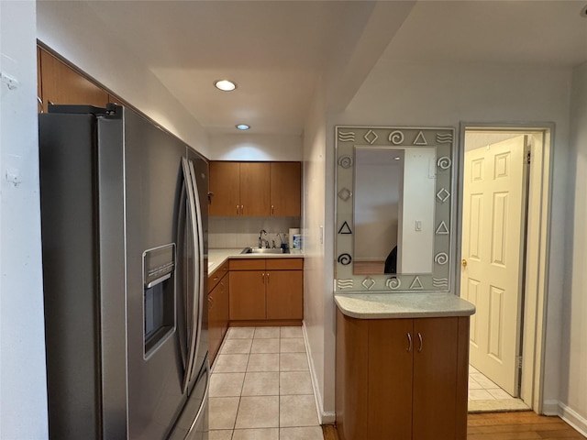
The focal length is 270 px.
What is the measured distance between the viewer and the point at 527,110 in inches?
74.3

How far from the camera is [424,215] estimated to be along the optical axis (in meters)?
1.88

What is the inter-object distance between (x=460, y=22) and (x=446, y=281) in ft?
5.11

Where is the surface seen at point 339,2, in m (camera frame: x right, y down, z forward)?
(0.22, -1.02, 1.27)

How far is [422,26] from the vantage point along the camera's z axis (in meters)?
1.46

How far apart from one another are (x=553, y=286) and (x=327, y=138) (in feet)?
6.22

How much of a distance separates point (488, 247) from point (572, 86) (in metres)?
1.26

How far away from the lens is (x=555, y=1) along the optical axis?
4.21 feet

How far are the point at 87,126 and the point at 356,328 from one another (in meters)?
1.51

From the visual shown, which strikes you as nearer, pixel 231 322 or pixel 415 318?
pixel 415 318

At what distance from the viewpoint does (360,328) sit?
155cm

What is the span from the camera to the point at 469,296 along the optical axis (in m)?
2.57

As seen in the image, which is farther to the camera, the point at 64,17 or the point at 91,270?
the point at 64,17

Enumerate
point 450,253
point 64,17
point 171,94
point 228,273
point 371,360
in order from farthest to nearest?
point 228,273, point 171,94, point 450,253, point 371,360, point 64,17

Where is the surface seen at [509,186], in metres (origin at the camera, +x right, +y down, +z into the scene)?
(1.70, -0.26, 2.13)

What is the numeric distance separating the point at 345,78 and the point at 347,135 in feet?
1.49

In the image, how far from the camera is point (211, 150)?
3.65 meters

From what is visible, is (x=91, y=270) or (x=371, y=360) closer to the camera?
(x=91, y=270)

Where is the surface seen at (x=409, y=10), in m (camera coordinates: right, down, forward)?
(0.39, -0.70, 0.90)

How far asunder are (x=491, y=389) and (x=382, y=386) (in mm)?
1358

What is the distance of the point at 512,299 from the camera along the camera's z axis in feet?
6.87

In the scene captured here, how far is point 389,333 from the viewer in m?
1.54

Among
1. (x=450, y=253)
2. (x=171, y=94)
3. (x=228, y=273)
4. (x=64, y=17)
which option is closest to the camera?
(x=64, y=17)
